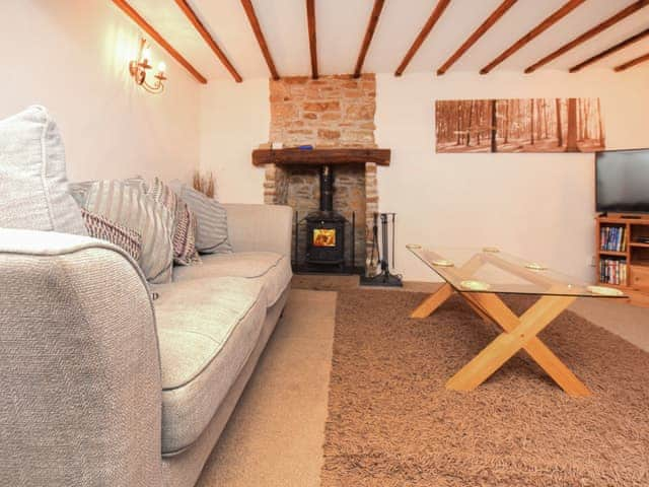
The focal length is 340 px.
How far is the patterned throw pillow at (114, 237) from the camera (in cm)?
128.9
